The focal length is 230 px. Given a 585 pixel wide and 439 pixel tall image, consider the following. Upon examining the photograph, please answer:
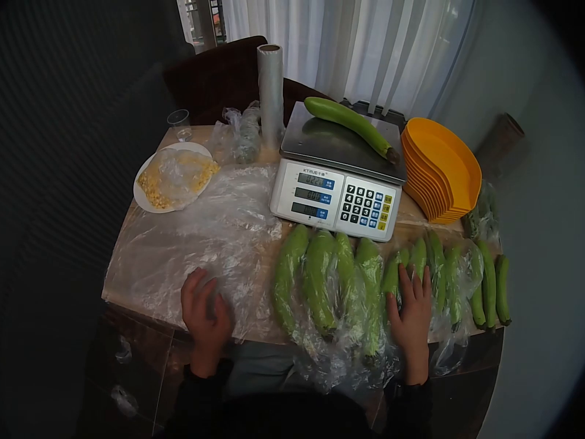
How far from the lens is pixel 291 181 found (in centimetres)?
47.7

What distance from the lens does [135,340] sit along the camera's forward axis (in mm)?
898

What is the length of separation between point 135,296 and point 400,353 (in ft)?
1.92

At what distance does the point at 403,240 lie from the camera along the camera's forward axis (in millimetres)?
497

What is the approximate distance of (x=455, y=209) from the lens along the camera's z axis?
0.45 meters

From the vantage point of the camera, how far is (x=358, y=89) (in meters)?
1.74

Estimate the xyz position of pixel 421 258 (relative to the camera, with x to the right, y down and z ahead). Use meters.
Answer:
(0.292, 0.084, 0.441)

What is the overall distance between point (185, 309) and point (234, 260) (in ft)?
0.52

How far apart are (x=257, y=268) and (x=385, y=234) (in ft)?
0.95

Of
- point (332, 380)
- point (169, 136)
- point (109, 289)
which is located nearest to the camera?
point (332, 380)

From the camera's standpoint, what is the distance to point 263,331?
1.309ft

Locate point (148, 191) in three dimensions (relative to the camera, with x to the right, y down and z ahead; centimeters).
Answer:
(-36.3, -7.5, 48.3)

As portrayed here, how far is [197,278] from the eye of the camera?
359 mm

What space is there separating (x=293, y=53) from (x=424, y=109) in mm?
1276

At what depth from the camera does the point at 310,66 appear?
1599 mm

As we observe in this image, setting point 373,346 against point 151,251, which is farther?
point 151,251

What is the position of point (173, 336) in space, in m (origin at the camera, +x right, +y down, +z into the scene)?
(-0.641, 0.645, 0.985)

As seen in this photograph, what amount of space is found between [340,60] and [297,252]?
178.4 cm

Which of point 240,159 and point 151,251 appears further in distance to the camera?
point 240,159

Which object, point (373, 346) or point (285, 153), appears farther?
point (285, 153)

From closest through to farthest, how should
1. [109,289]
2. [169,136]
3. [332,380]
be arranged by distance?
[332,380] < [109,289] < [169,136]

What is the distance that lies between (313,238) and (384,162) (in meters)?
0.23

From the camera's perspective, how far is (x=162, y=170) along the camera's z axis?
0.41 meters
